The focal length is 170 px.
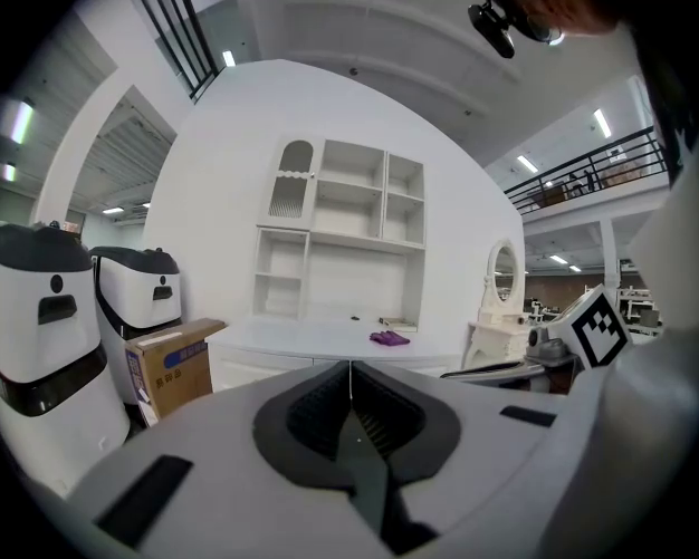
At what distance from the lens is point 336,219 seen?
1.12m

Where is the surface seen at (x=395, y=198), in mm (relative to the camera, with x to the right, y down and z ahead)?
(294, -520, 991)

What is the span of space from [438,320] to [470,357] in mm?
542

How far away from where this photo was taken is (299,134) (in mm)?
846

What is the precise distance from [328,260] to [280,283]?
1.171 feet

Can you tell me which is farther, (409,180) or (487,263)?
(487,263)

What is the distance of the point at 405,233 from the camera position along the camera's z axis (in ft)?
3.93

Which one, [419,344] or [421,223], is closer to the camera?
[419,344]

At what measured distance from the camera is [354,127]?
114.8 centimetres

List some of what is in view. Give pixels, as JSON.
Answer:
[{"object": "oval mirror", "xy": [501, 275]}]

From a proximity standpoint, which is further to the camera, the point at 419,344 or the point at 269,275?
the point at 269,275

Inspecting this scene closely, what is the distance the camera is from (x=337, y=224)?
1124mm

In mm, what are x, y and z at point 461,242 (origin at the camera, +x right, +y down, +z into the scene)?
(975, -323, 1292)

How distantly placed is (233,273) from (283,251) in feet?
1.22

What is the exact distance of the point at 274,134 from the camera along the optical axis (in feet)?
3.44

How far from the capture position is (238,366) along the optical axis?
0.48 metres

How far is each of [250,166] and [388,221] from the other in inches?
44.13

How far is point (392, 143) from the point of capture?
119.8cm
